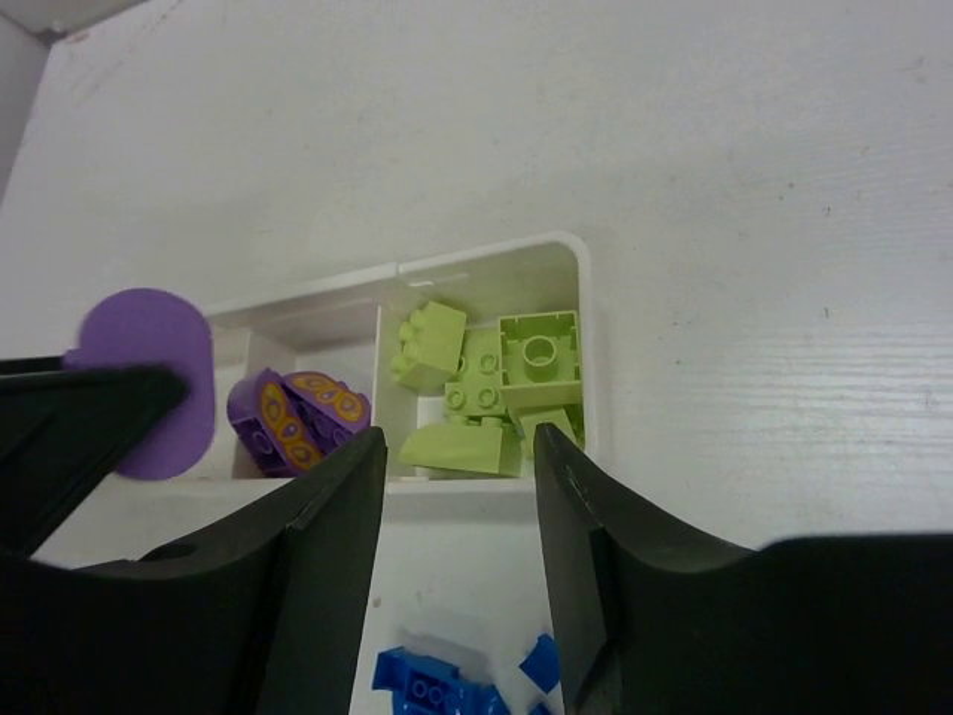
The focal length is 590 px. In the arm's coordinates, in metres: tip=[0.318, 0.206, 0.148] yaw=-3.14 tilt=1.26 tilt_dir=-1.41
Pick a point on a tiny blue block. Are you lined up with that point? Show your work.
Tiny blue block: at (541, 666)
Going straight down, the gripper lands at: (600, 494)
Error right in the picture ~ -0.030 m
Error up in the picture ~ -0.069 m
Picture right, in the arm's axes = (cos(yaw), sin(yaw)) = (cos(-3.14), sin(-3.14)) = (-1.000, -0.002)
Picture up, in the arm's axes = (-sin(yaw), cos(yaw)) = (0.002, -1.000)
Move = error right * picture right + error up * picture up = -0.030 * (-1.000, -0.002) + (-0.069) * (0.002, -1.000) = (0.030, 0.069) m
New position = tip + move = (0.318, 0.206) + (0.030, 0.069) = (0.348, 0.275) m
Length of the move = sqrt(0.030**2 + 0.069**2) = 0.075 m
Lined up (within 0.02 m)? 0.075 >= 0.02, so no
